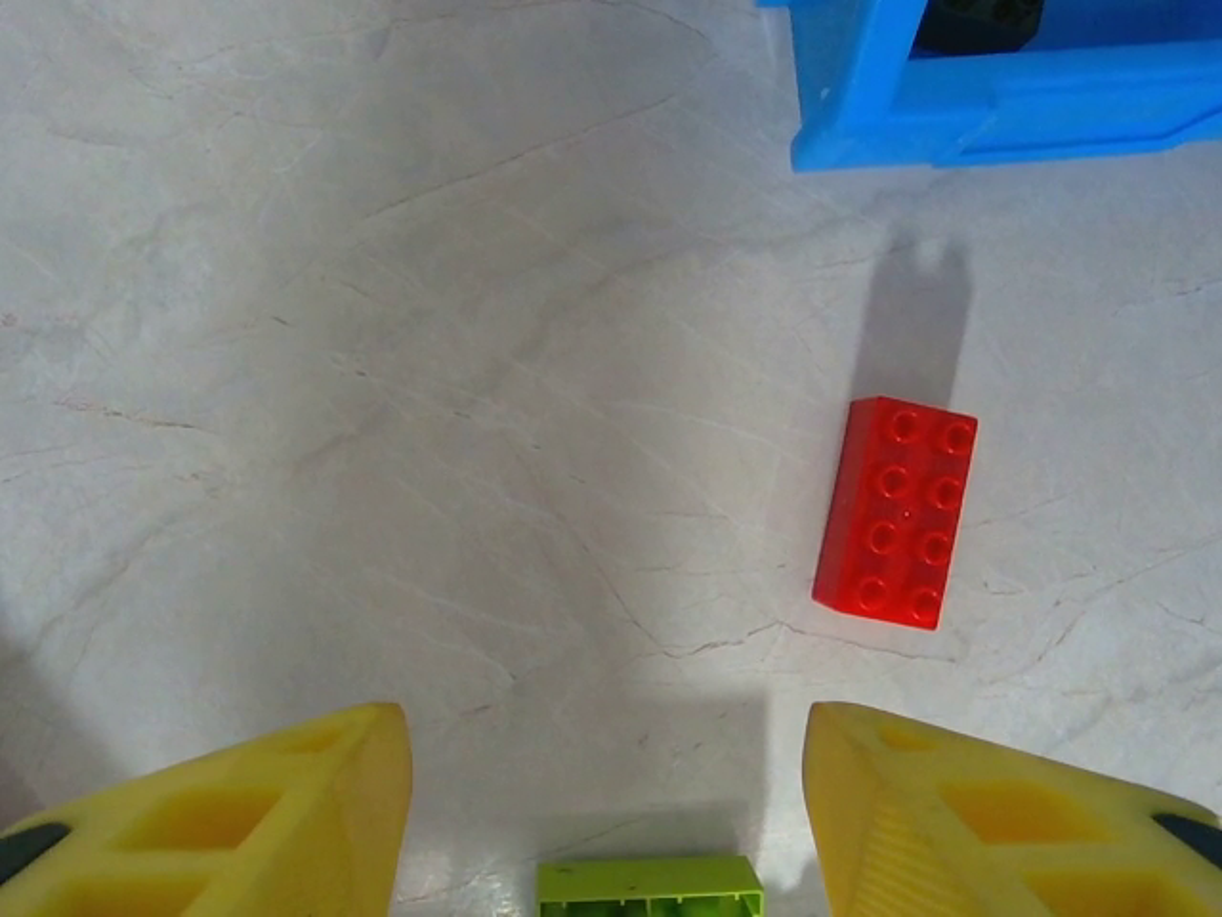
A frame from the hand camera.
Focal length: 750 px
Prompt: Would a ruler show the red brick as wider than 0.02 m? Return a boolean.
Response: true

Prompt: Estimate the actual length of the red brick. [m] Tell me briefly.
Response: Around 0.062 m long.

